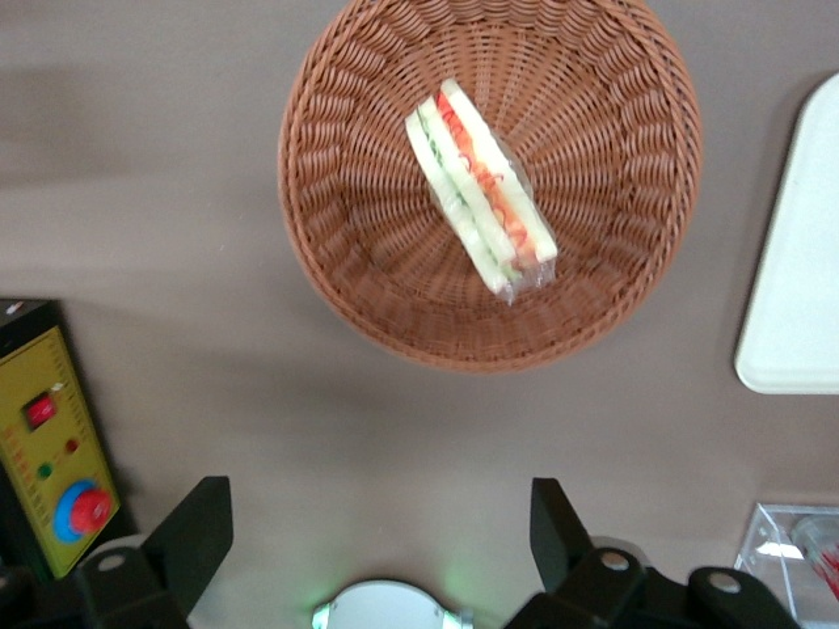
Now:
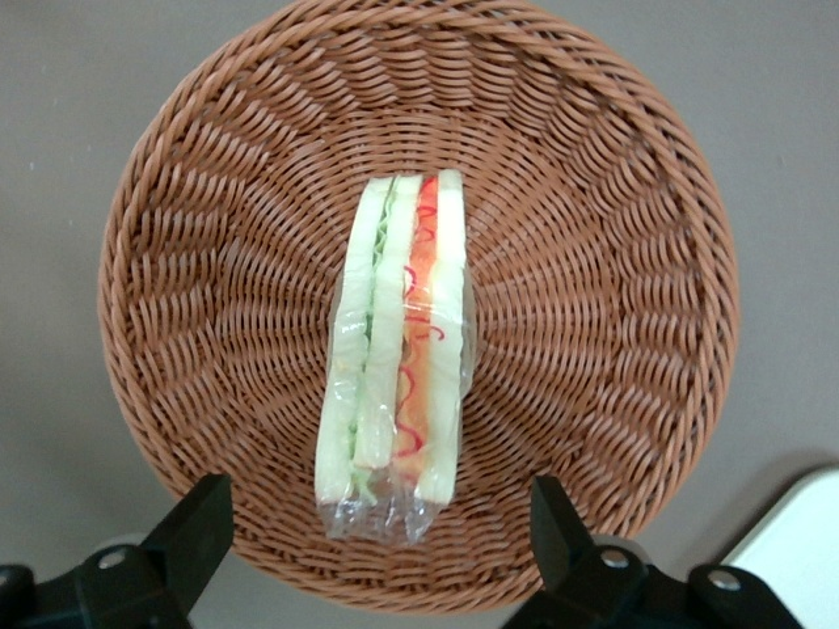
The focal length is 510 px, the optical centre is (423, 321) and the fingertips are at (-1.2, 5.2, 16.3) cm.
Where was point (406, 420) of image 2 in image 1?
[511, 228]
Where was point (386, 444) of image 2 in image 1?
[509, 246]
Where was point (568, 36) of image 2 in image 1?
out of view
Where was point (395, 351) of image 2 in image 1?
[483, 202]
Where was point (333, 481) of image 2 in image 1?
[495, 279]
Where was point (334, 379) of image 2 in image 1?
[463, 234]
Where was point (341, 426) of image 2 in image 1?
[482, 252]
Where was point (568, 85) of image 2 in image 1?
out of view
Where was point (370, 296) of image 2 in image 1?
[452, 183]
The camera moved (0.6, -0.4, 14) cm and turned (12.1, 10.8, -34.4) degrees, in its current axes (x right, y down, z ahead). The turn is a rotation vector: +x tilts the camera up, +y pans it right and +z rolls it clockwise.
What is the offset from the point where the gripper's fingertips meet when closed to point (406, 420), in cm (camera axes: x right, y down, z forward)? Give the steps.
Match in image 1: (511, 228)
Lens distortion: small
Without the rotation = (511, 228) rotated by (-12.1, -10.8, 34.4) degrees = (424, 368)
Shift in y = 368 - 420 = -52 px
Pixels from centre = 368 - 321 = 47 px
Depth = (focal length · move down - pixels from centre · move ahead) / shift = (510 · (-0.4) - 47 · 14) / (-52) = (-204 - 658) / (-52) = -862 / (-52) = 16.6 cm
Right of the camera = (x - centre x) · depth / focal length = (406 - 423) · 16.6 / 510 = -0.6 cm
Down from the camera = (y - centre y) · depth / focal length = (420 - 321) · 16.6 / 510 = 3.2 cm
Offset = (right, down, depth) - fingertips = (-0.6, 3.2, 16.6) - (-1.2, 5.2, 16.3) = (0.6, -2.0, 0.3) cm
Between the fingers? no
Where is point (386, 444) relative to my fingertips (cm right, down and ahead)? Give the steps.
Match in image 1: (509, 246)
Lens distortion: small
Without the rotation = (509, 246) rotated by (-12.1, -10.8, 34.4) degrees = (413, 381)
Shift in y = 381 - 444 = -63 px
Pixels from centre = 381 - 321 = 60 px
Depth = (focal length · move down - pixels from centre · move ahead) / shift = (510 · (-0.4) - 60 · 14) / (-63) = (-204 - 840) / (-63) = -1044 / (-63) = 16.6 cm
Right of the camera = (x - centre x) · depth / focal length = (386 - 423) · 16.6 / 510 = -1.2 cm
Down from the camera = (y - centre y) · depth / focal length = (444 - 321) · 16.6 / 510 = 4.0 cm
Offset = (right, down, depth) - fingertips = (-1.2, 4.0, 16.6) - (-1.2, 5.2, 16.3) = (0.0, -1.2, 0.3) cm
Between the fingers? maybe
